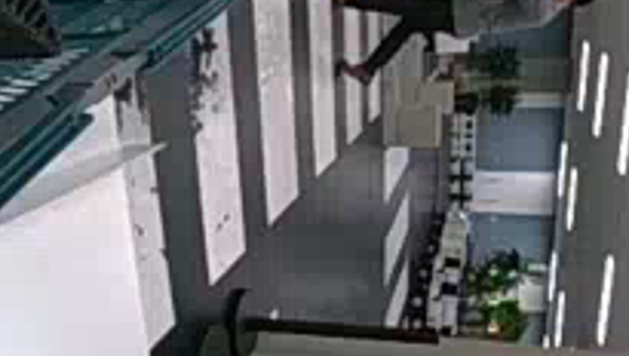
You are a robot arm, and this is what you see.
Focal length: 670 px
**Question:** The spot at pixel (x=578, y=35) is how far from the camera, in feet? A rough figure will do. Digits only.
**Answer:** 43

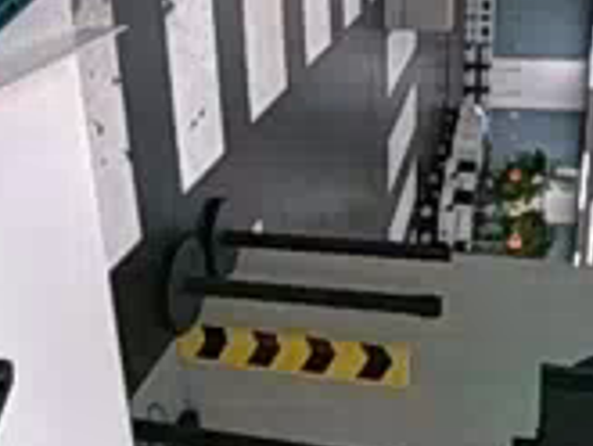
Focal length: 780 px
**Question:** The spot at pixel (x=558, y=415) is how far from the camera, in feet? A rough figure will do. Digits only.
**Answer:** 6

